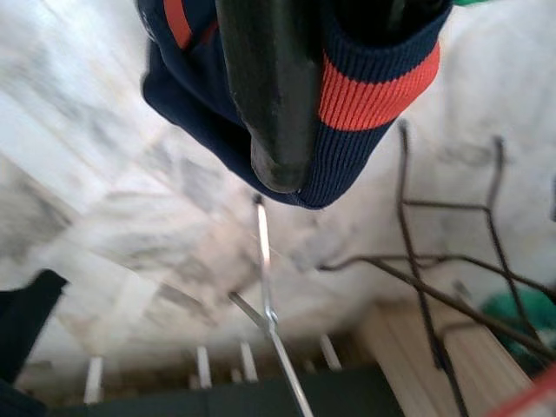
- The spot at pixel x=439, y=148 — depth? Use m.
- about 1.085 metres
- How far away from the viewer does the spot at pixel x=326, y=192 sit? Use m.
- about 0.089 metres
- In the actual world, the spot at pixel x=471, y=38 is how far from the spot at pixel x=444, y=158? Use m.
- about 0.361 metres
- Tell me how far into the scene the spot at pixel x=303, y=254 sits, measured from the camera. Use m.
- about 1.187 metres
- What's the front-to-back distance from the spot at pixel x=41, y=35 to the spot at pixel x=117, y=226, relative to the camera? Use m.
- about 0.285 metres
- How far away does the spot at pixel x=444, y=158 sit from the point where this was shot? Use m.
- about 1.120 metres
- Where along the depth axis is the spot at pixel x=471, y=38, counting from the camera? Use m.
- about 0.887 metres
